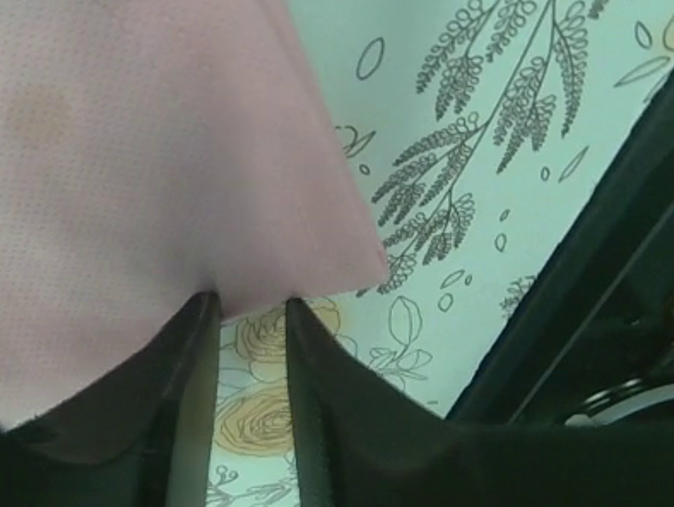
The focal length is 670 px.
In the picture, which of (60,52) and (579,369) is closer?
(60,52)

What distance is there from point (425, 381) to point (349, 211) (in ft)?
0.26

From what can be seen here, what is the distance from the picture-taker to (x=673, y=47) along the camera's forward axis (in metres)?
0.13

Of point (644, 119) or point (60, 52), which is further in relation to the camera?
point (644, 119)

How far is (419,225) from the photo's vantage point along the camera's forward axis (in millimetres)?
149

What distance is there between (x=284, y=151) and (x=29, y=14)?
0.161 feet

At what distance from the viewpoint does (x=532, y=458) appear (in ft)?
0.11

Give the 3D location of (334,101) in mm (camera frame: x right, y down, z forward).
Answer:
(-1, -27, 119)

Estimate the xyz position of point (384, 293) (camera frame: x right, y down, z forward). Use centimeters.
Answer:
(1.1, 0.9, 16.3)

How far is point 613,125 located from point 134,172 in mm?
97

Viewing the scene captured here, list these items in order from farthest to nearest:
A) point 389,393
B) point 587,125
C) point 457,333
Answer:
point 457,333 > point 587,125 > point 389,393

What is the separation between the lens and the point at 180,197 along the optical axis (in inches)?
4.83

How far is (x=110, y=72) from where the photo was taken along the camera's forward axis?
0.10 m

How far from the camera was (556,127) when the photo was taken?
13.9cm

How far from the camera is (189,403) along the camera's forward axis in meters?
0.08

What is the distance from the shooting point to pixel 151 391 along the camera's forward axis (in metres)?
0.09

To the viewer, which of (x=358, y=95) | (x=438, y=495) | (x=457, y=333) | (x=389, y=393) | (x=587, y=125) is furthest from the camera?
(x=457, y=333)

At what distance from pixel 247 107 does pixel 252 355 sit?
0.07m

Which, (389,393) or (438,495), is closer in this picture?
(438,495)

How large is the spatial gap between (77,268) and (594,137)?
108 millimetres

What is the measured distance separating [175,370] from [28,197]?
0.04 m

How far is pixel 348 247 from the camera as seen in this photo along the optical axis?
0.472 ft

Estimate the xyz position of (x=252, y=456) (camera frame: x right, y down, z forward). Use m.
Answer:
(-0.026, 0.061, 0.204)
